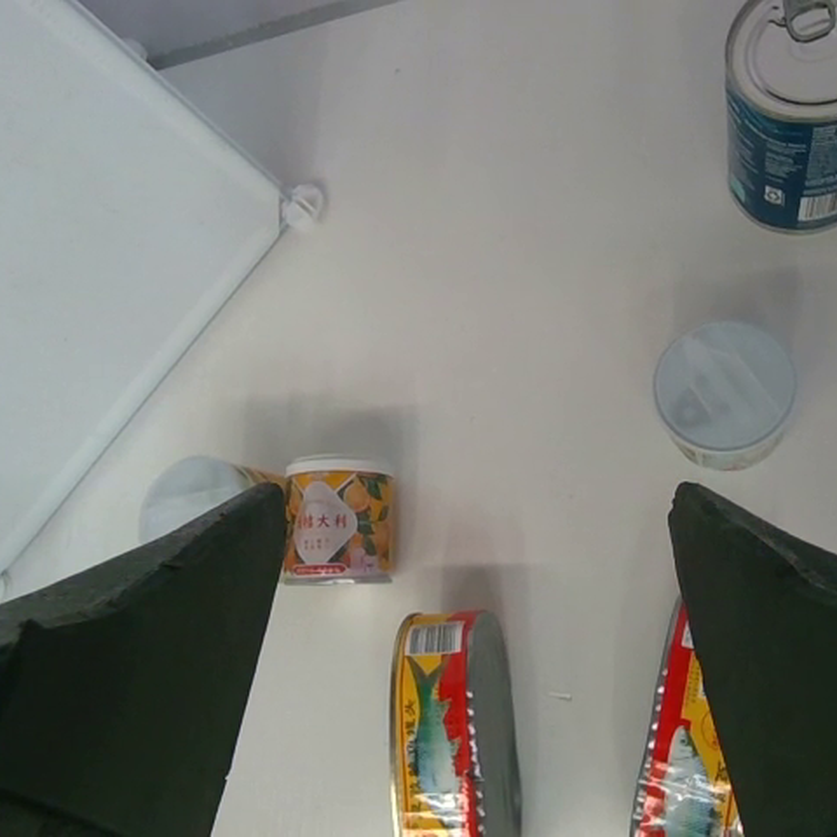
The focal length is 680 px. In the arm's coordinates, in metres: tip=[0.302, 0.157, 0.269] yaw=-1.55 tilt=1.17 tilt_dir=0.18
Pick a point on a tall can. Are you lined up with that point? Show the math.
Tall can: pixel (822, 70)
Spot straight below the gripper: (637, 552)
Gap right in the picture ≈ 0.109 m
Gap up in the picture ≈ 0.210 m
Picture right, in the arm's axes = (cos(yaw), sin(yaw)) = (cos(-1.55), sin(-1.55)) = (0.021, -1.000)
Picture up, in the arm's axes = (-sin(yaw), cos(yaw)) = (1.000, 0.021)
Move = gap right × picture right + gap up × picture up = 0.109 × (0.021, -1.000) + 0.210 × (1.000, 0.021) = (0.212, -0.105) m
New position = tip + move = (0.302, 0.157) + (0.212, -0.105) = (0.514, 0.052) m
Distance to move = √(0.212² + (-0.105)²) = 0.237 m
Lined up (within 0.02 m)? 0.237 ≥ 0.02, so no
